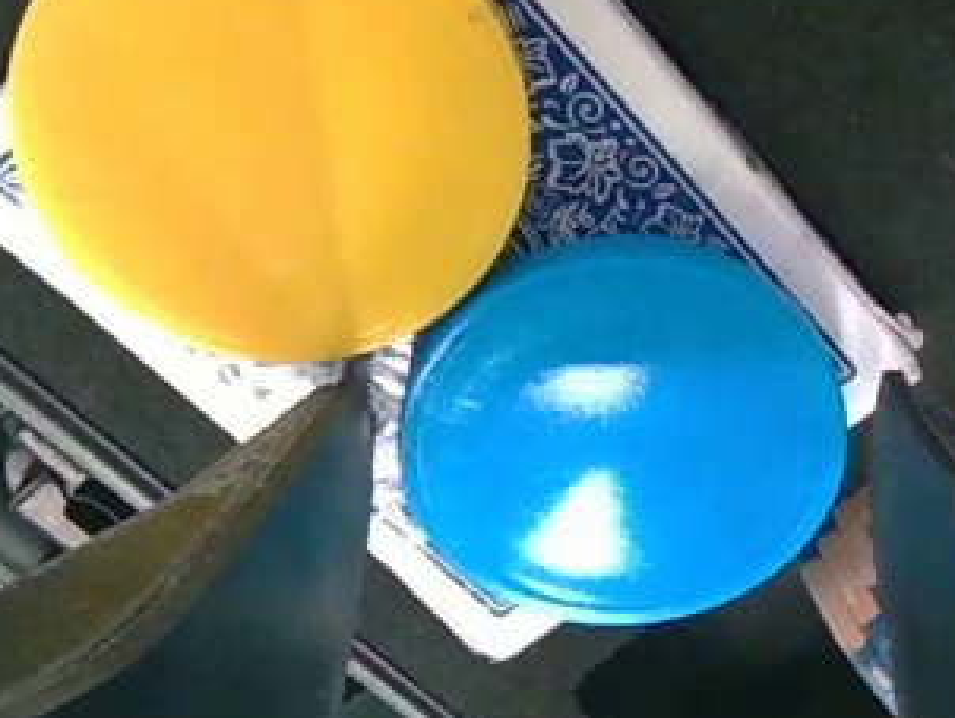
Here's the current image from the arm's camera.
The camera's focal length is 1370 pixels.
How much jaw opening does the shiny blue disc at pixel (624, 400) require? That'd be about 1.9 inches.
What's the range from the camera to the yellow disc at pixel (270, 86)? Approximately 5.0 inches.
